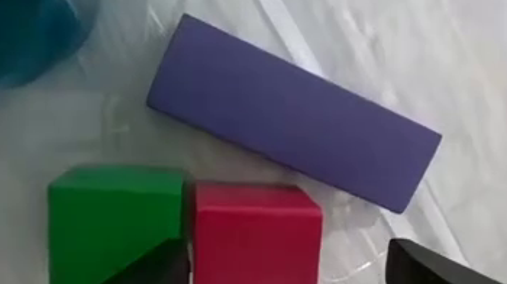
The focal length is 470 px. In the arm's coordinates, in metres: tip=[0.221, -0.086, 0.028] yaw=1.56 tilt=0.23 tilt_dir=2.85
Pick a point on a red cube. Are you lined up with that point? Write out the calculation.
Red cube: at (257, 220)
Spot straight below the gripper: (278, 257)
Offset right in the image ≈ -0.005 m
Offset up in the image ≈ 0.009 m
Image right, in the arm's axes = (cos(yaw), sin(yaw)) = (cos(1.56), sin(1.56)) = (0.011, 1.000)
Image up, in the arm's axes = (-sin(yaw), cos(yaw)) = (-1.000, 0.011)
Move = offset right × image right + offset up × image up = -0.005 × (0.011, 1.000) + 0.009 × (-1.000, 0.011) = (-0.009, -0.005) m
Target = tip + move = (0.221, -0.086) + (-0.009, -0.005) = (0.212, -0.091) m
Length of the move = √((-0.009)² + (-0.005)²) = 0.010 m
Lined up (within 0.02 m)? 0.010 < 0.02, so yes
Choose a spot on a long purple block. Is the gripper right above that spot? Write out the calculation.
Long purple block: at (228, 89)
Spot straight below the gripper: (278, 257)
Offset right in the image ≈ -0.011 m
Offset up in the image ≈ 0.041 m
Image right, in the arm's axes = (cos(yaw), sin(yaw)) = (cos(1.56), sin(1.56)) = (0.011, 1.000)
Image up, in the arm's axes = (-sin(yaw), cos(yaw)) = (-1.000, 0.011)
Move = offset right × image right + offset up × image up = -0.011 × (0.011, 1.000) + 0.041 × (-1.000, 0.011) = (-0.041, -0.011) m
Target = tip + move = (0.221, -0.086) + (-0.041, -0.011) = (0.180, -0.097) m
Length of the move = √((-0.041)² + (-0.011)²) = 0.042 m
Lined up (within 0.02 m)? 0.042 ≥ 0.02, so no
